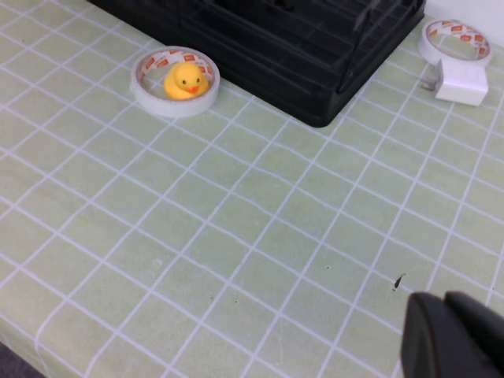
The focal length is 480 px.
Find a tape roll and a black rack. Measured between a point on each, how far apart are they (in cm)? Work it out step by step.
Tape roll: at (168, 55), depth ≈ 53.9 cm
Black rack: at (303, 55), depth ≈ 51.7 cm
Difference in the image plane ≈ 14.9 cm
Depth difference = 53.9 - 51.7 = 2.2 cm
Total distance = √(difference in the image plane² + depth difference²) = √(14.9² + 2.2²) = 15.1 cm
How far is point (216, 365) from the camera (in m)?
0.360
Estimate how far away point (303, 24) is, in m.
0.601
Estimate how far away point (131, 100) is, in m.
0.507
